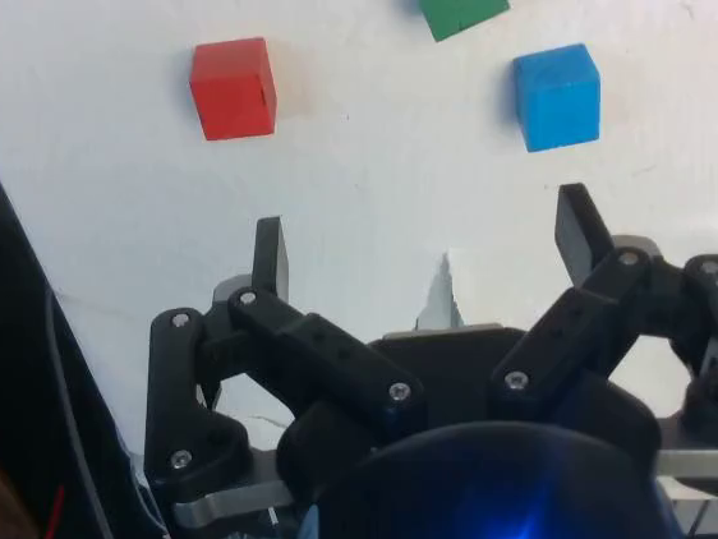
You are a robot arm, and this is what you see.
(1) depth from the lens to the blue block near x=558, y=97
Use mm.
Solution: 527
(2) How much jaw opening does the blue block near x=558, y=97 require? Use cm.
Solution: 5.8
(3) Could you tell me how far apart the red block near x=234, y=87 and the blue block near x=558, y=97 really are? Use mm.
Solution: 219
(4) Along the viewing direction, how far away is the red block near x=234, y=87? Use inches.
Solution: 20.9
